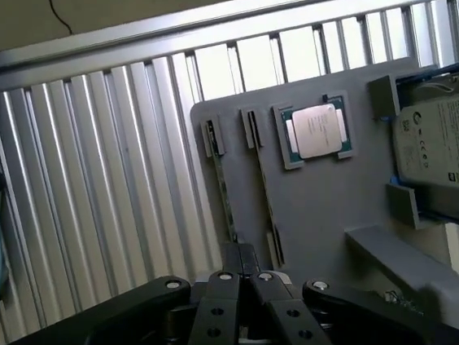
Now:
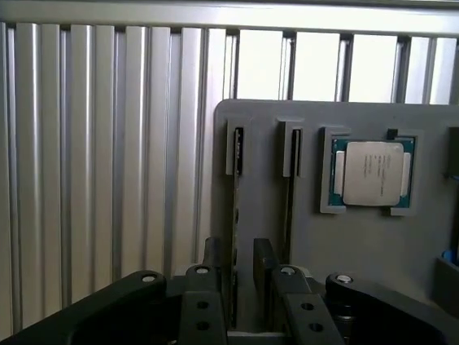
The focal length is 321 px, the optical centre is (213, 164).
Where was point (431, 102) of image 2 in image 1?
[351, 67]
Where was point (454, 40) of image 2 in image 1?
[354, 18]
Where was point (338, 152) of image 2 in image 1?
[287, 121]
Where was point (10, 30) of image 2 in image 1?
[27, 92]
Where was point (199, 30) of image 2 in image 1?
[165, 58]
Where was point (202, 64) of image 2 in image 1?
[172, 82]
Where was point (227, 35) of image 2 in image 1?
[186, 56]
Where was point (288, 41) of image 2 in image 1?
[233, 49]
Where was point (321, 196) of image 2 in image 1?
[283, 157]
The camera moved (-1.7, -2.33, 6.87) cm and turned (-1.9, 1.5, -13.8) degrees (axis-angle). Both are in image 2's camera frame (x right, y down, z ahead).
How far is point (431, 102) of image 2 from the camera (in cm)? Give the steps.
Match in image 1: (351, 67)
Lens distortion: small
Without the rotation = (351, 67) rotated by (1.9, -1.5, 13.8) degrees = (363, 91)
Disparity in x = 363 - 431 = -68 px
Pixels from centre = 363 - 213 = 150 px
Depth = (focal length * move right - pixels from centre * move ahead) / disparity = (321 * (-1.7) - 150 * 6.87) / (-68) = (-545.7 - 1030.5) / (-68) = -1576.2 / (-68) = 23.2 cm
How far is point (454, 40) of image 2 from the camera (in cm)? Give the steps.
Match in image 1: (354, 18)
Lens distortion: small
Without the rotation = (354, 18) rotated by (1.9, -1.5, 13.8) degrees = (378, 44)
Disparity in x = 378 - 454 = -76 px
Pixels from centre = 378 - 213 = 165 px
Depth = (focal length * move right - pixels from centre * move ahead) / disparity = (321 * (-1.7) - 165 * 6.87) / (-76) = (-545.7 - 1133.55) / (-76) = -1679.25 / (-76) = 22.1 cm
